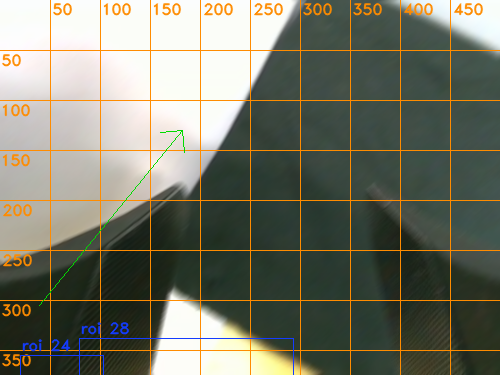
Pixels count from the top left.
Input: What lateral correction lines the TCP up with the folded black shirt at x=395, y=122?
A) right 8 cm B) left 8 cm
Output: A)
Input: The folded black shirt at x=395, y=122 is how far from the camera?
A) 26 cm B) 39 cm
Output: A)
